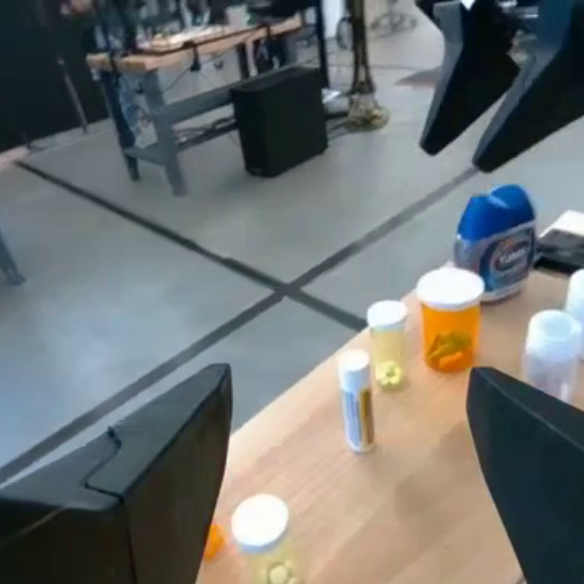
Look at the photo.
the blue bottle at (496, 227) range from camera: 42 cm
sensor-to-small yellow vial at (386, 314) distance: 37 cm
distance between the blue bottle at (496, 227) and the white cap at (263, 514): 29 cm
